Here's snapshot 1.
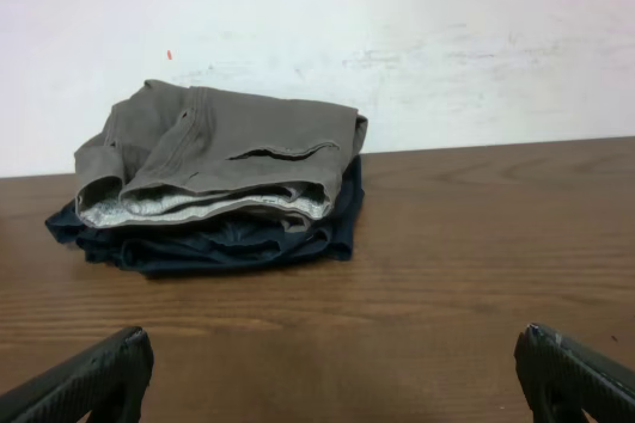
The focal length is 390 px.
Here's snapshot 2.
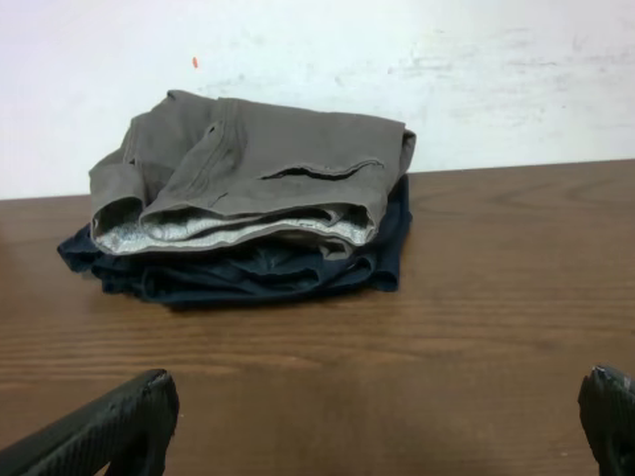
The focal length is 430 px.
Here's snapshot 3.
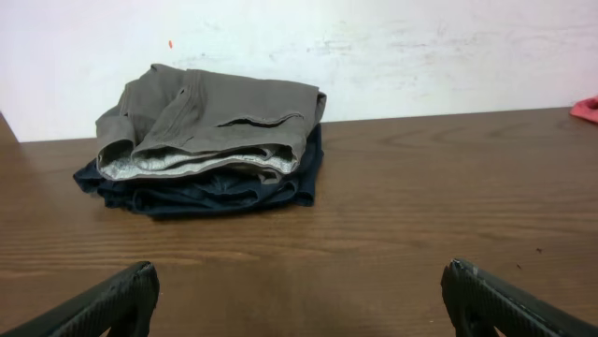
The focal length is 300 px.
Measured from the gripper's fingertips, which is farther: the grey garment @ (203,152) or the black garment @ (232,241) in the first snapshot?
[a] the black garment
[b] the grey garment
[b]

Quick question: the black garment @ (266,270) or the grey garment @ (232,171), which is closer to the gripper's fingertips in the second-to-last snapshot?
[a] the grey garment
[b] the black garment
[b]

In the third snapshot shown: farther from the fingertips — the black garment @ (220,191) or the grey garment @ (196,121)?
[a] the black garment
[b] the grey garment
[b]

